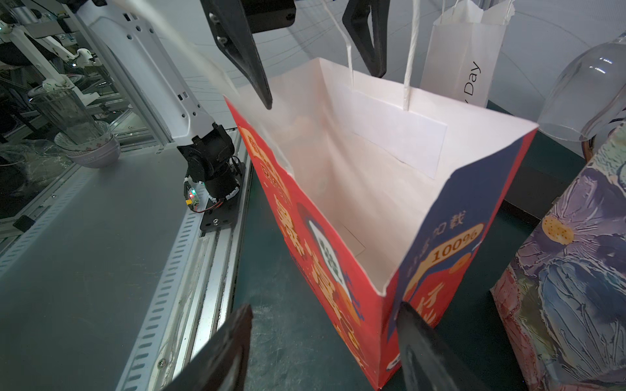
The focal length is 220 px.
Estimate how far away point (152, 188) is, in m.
0.557
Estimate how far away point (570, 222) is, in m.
0.191
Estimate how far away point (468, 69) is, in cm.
31.8
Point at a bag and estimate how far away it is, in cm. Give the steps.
Position in the image: (468, 30)
Endpoints: (431, 34), (498, 54)
Size in the image = √((498 − 431)² + (54 − 34)²) = 70 px
Physical size ≈ 9.0 cm
Depth = focal length × physical size / size in the image = 220 × 9.0 / 70 = 28.3 cm
